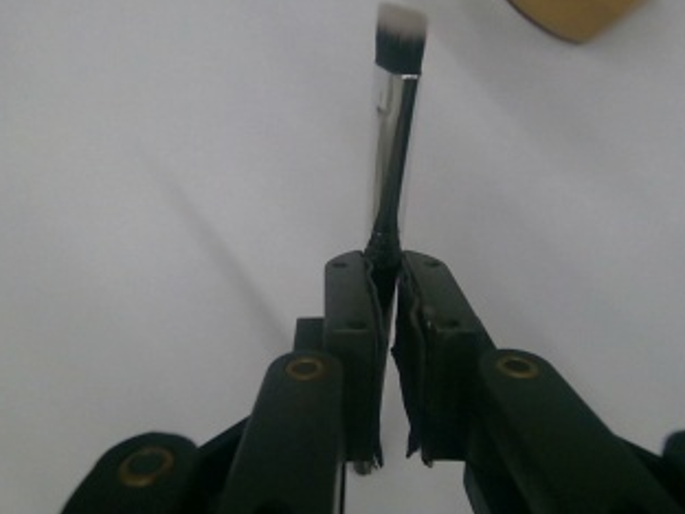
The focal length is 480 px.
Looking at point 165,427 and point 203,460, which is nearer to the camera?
point 203,460

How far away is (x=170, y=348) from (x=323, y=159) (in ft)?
0.303

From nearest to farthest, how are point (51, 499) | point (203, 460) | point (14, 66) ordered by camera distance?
point (203, 460), point (51, 499), point (14, 66)

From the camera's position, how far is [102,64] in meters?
0.191

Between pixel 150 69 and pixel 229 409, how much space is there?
0.138 meters

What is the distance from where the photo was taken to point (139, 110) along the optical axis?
0.189m

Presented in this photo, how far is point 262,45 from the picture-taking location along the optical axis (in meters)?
0.193

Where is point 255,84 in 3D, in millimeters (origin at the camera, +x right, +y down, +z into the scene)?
(-35, -69, 191)

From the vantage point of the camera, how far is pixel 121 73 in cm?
19.1

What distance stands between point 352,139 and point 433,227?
0.047 m

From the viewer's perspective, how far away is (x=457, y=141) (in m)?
0.188

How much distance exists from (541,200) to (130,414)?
0.571ft

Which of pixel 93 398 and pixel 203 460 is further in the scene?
pixel 93 398

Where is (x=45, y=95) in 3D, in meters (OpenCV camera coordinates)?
(-0.119, -0.065, 0.190)

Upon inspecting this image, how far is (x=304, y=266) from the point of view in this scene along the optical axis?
0.595ft

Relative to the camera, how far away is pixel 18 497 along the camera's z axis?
0.556ft

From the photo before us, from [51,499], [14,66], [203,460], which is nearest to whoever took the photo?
[203,460]

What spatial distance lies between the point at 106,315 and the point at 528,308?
0.520 feet

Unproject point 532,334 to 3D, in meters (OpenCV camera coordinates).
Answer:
(0.071, 0.029, 0.178)

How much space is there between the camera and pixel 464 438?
77 mm

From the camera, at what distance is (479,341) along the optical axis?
3.00 inches

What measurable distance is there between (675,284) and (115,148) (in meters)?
0.223

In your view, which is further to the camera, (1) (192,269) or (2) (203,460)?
(1) (192,269)
